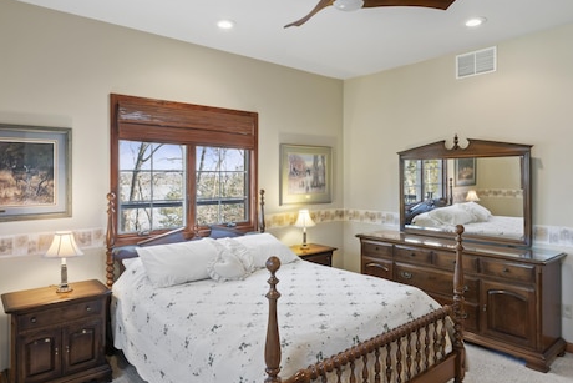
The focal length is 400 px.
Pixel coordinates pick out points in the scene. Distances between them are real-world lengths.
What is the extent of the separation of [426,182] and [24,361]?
404 cm

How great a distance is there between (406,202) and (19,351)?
3.94 m

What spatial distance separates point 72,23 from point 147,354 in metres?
2.73

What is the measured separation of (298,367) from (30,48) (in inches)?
122

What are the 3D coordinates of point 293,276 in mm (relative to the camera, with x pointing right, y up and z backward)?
(58, -710, -3346)

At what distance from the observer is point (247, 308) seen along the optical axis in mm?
2545

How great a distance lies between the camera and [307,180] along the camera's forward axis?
5.07m

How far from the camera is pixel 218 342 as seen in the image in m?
2.14

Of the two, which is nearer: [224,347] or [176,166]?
[224,347]

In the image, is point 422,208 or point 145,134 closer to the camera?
point 145,134

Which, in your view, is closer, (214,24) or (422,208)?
(214,24)

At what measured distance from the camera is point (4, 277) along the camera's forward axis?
120 inches

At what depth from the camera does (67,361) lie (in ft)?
9.54

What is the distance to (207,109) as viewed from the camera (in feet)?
13.5

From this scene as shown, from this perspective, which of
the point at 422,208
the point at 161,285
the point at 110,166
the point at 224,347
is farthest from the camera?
the point at 422,208

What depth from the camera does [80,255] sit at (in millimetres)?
3082

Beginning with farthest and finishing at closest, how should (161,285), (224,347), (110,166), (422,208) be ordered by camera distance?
(422,208) → (110,166) → (161,285) → (224,347)

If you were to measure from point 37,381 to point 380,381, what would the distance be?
2335 mm

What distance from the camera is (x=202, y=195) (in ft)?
13.7

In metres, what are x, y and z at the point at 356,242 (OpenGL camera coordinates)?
(0.95, -0.69, -5.37)

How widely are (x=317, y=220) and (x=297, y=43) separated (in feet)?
7.26

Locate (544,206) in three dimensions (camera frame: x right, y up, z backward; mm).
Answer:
(2405, -139, -3712)

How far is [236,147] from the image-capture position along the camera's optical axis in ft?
14.4
